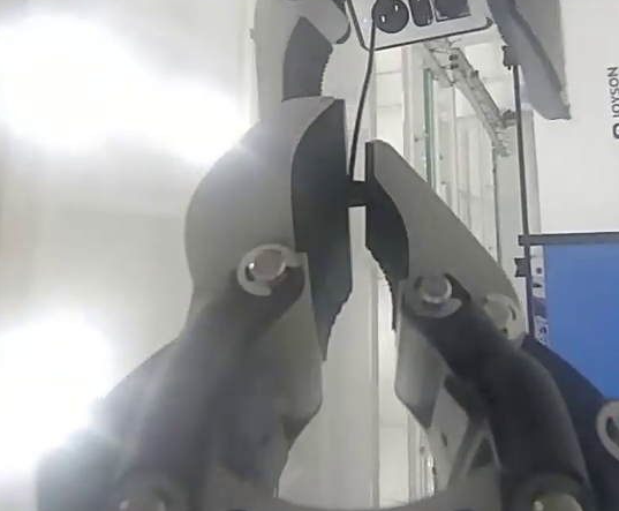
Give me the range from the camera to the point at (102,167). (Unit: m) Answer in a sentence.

I'd say 4.89m.

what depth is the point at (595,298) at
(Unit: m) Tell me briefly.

Maybe 2.78m.

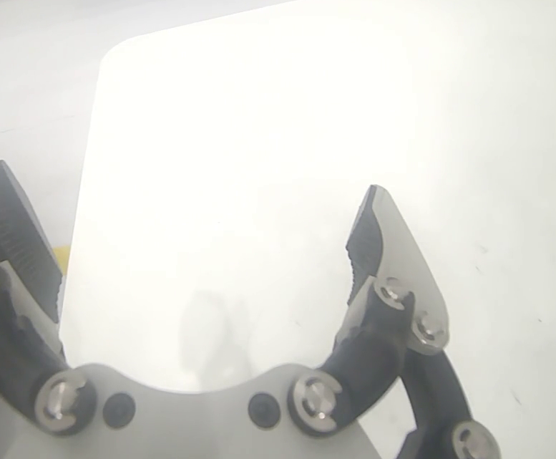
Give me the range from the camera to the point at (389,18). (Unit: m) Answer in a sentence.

I'd say 0.39m.

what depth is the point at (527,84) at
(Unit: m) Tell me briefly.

Maybe 0.34m.

